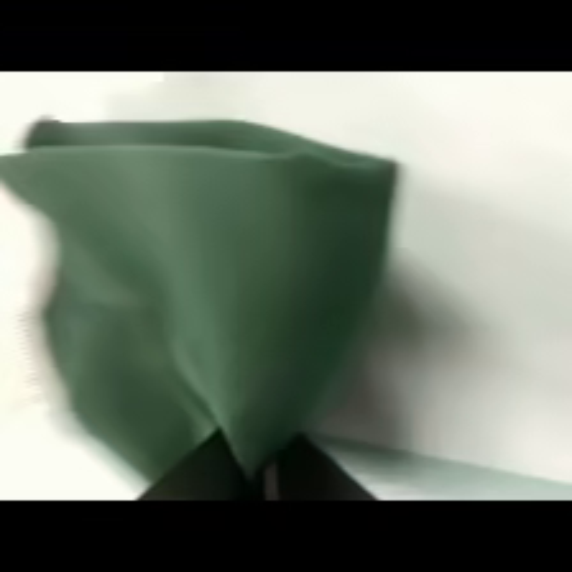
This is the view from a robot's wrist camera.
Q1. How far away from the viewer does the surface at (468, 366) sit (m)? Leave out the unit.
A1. 0.180

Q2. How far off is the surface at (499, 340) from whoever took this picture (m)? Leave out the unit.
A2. 0.169

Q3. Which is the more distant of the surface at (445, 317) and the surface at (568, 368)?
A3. surface at (445, 317)

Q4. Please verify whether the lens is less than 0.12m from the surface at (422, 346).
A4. no

